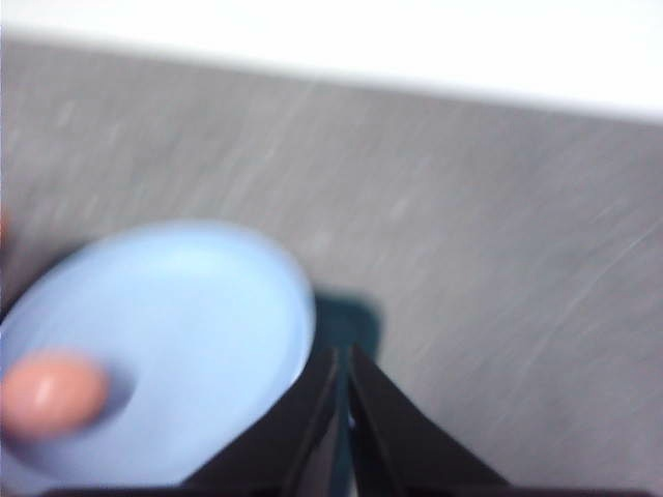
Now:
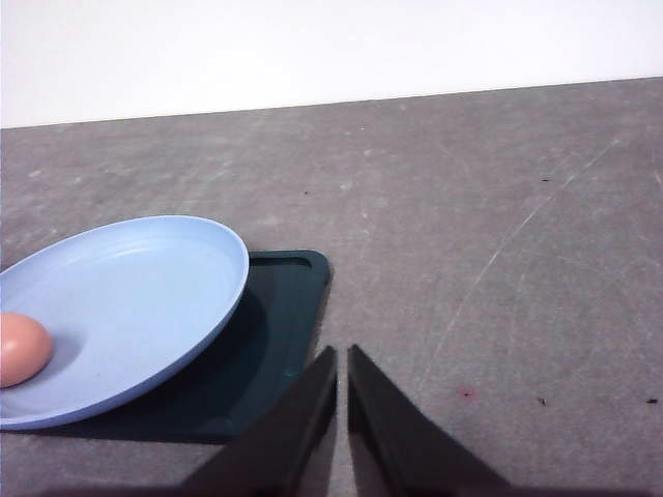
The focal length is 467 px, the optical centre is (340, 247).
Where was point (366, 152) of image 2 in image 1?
[418, 165]
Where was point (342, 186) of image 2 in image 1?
[393, 211]
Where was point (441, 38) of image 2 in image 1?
[518, 42]
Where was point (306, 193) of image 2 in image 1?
[356, 210]
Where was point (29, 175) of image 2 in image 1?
[59, 113]
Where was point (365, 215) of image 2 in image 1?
[416, 257]
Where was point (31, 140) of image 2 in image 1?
[55, 57]
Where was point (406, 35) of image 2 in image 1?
[482, 31]
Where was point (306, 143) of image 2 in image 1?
[356, 136]
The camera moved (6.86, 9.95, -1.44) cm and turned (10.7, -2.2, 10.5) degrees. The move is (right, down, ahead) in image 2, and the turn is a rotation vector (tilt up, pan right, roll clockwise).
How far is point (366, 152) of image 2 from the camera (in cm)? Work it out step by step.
Match in image 1: (418, 165)
Lens distortion: small
Corrected for the turn = (418, 165) rotated by (-10.7, 2.2, -10.5) degrees = (427, 238)
Shift in y = 238 − 152 = 86 px
Pixels from centre = 238 − 247 = -9 px
Depth = (focal length × move down − pixels from centre × move ahead) / shift = (467 × 9.95 − (-9) × (-1.44)) / 86 = (4646.65 − 12.96) / 86 = 4633.69 / 86 = 53.9 cm
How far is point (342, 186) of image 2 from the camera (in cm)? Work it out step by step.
Match in image 1: (393, 211)
Lens distortion: small
Corrected for the turn = (393, 211) rotated by (-10.7, 2.2, -10.5) degrees = (412, 287)
Shift in y = 287 − 186 = 101 px
Pixels from centre = 287 − 247 = 40 px
Depth = (focal length × move down − pixels from centre × move ahead) / shift = (467 × 9.95 − 40 × (-1.44)) / 101 = (4646.65 − (-57.6)) / 101 = 4704.25 / 101 = 46.6 cm
